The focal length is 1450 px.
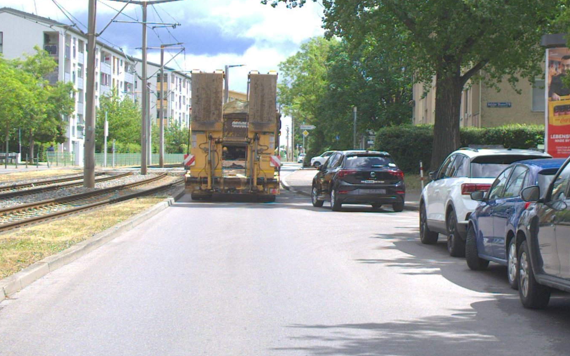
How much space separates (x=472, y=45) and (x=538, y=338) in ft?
101

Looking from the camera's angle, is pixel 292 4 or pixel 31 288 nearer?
pixel 31 288

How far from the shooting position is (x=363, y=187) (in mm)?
33562

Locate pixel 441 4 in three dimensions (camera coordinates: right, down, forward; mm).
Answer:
(4731, -5213, 43871)

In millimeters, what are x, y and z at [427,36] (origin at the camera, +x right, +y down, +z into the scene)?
(4452, -4387, 45371)

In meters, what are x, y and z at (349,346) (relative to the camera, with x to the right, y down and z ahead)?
(0.51, 1.32, 11.47)

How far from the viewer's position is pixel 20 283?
1507 cm

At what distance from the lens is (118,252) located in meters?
20.8

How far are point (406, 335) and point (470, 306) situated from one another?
8.24 ft

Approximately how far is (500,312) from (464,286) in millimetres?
2596

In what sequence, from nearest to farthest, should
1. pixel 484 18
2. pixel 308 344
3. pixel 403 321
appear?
pixel 308 344, pixel 403 321, pixel 484 18

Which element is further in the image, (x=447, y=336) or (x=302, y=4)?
(x=302, y=4)

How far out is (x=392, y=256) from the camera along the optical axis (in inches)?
816

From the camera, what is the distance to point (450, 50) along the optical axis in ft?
147

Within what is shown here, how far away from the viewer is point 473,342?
11860 mm

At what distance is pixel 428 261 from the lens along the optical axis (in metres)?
20.0

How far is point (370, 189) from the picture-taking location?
33.8m

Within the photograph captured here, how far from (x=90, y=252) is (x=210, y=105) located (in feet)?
61.1

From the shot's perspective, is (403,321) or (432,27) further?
(432,27)

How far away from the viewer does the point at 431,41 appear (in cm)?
4554

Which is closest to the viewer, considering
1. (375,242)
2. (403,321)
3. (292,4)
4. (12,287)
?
(403,321)

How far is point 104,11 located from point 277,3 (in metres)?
8.86

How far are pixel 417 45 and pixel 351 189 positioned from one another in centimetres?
1437
